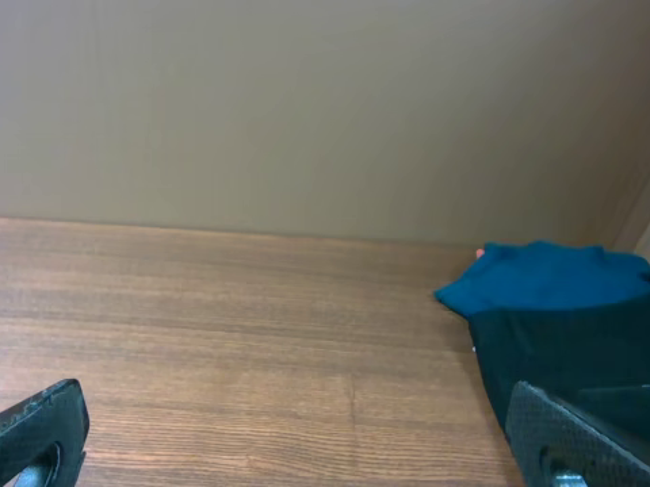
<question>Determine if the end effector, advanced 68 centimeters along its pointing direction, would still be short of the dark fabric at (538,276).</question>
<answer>No.</answer>
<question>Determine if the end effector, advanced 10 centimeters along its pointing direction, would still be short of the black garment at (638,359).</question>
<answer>Yes.</answer>
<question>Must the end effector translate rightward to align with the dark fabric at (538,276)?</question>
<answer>Yes.</answer>
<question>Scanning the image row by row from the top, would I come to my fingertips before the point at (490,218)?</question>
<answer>No.</answer>
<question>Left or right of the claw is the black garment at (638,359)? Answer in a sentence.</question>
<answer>Compared with the jaws, the black garment at (638,359) is off to the right.</answer>
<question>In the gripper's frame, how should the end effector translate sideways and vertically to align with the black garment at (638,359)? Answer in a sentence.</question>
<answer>The alignment correction needed for the black garment at (638,359) in the tool frame is 28.6 centimeters to the right and 17.8 centimeters down.</answer>
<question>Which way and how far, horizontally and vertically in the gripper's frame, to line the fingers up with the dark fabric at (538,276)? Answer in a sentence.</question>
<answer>The sideways and vertical offset from the gripper's axis to the dark fabric at (538,276) is 24.3 centimeters to the right and 15.4 centimeters down.</answer>
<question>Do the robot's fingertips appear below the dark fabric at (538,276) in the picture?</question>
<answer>Yes.</answer>
